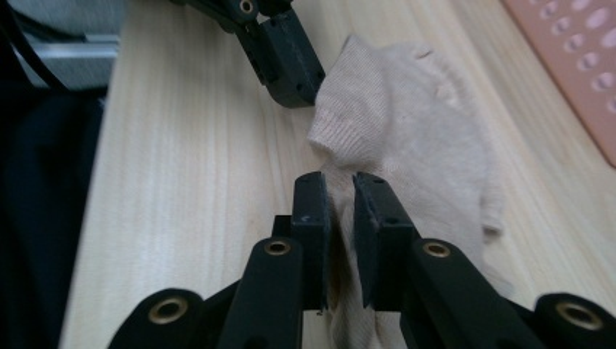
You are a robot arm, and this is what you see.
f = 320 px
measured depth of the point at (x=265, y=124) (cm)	16.3
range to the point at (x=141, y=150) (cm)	14.8
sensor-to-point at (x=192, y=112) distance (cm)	16.2
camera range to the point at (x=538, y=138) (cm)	17.5
